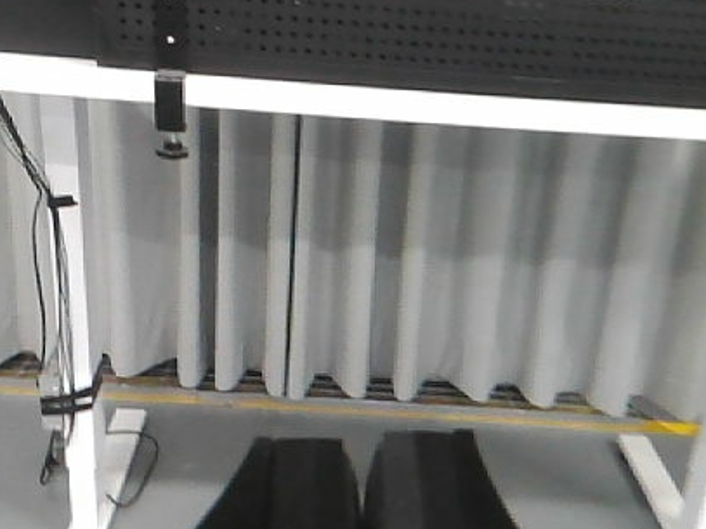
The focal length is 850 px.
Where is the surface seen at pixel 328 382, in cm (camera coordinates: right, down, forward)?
(-5.3, 26.0, 188.1)

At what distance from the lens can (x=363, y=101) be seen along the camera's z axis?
0.91 meters

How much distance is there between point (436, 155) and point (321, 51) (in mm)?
766

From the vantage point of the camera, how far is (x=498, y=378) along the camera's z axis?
190.6 centimetres

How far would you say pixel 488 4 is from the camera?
901 mm

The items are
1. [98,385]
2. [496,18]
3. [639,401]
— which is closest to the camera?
[496,18]

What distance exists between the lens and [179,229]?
1.70 meters

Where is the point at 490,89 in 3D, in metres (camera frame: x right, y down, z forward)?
(0.148, -0.190, 0.933)

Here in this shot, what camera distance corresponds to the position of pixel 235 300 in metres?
1.74

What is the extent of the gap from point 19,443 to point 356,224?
2.512 ft

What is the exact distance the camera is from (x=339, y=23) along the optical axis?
90.0 cm

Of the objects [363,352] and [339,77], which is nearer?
[339,77]

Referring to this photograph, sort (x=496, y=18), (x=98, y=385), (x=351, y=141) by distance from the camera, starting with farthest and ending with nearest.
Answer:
(x=351, y=141)
(x=98, y=385)
(x=496, y=18)

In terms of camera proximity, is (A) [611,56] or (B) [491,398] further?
(B) [491,398]

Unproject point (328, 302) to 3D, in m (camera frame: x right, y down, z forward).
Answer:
(-0.051, 0.080, 1.791)

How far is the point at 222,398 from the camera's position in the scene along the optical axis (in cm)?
181.5

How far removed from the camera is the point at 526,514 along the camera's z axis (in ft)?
5.13

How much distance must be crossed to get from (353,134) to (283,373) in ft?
1.74

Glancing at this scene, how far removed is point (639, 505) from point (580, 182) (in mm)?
628

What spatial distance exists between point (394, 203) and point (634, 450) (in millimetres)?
707

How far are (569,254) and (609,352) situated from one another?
0.830ft

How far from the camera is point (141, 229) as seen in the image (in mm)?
1731

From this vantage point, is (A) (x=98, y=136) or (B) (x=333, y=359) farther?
(B) (x=333, y=359)
